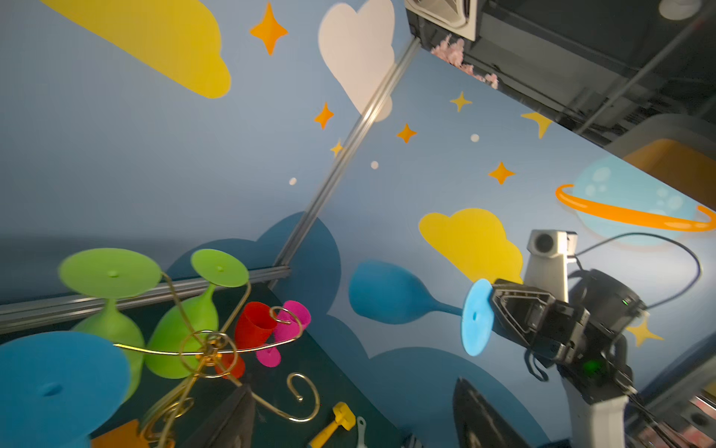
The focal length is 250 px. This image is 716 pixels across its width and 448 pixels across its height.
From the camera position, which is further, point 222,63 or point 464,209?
point 464,209

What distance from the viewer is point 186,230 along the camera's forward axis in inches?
22.65

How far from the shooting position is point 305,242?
957mm

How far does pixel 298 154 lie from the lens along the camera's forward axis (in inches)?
27.63

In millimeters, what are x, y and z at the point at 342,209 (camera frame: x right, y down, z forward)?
(-38, -127, 891)

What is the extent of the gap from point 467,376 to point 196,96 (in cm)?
92.0

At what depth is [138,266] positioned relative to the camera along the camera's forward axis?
274mm

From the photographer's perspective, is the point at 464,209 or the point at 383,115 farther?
the point at 383,115

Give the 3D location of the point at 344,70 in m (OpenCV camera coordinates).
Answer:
(-0.021, -0.419, 0.634)

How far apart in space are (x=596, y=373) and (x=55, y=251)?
82.5 centimetres

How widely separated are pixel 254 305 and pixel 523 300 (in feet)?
1.75

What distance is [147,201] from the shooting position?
46.6 centimetres

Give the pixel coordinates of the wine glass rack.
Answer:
(211,347)

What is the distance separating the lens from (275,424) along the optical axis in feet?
1.91

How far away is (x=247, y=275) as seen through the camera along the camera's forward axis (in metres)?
0.37

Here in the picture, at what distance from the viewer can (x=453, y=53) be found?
32.02 inches

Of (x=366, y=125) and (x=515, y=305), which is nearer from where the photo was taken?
(x=515, y=305)

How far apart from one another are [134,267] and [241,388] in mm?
264
